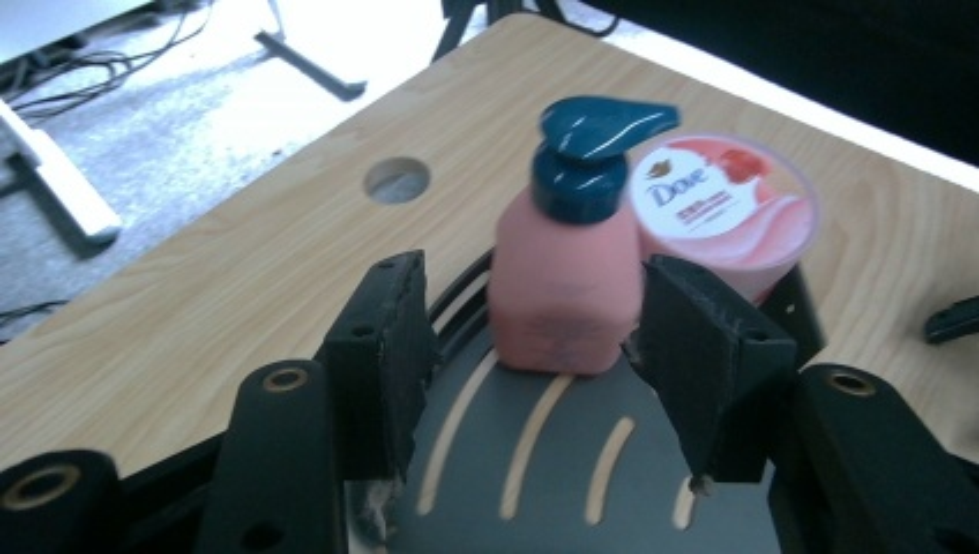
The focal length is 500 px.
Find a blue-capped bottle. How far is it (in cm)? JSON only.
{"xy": [566, 273], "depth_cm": 20.4}
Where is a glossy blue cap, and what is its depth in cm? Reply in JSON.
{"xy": [592, 125], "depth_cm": 17.2}
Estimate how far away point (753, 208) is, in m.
0.249
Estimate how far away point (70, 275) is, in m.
1.076
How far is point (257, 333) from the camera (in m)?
0.300
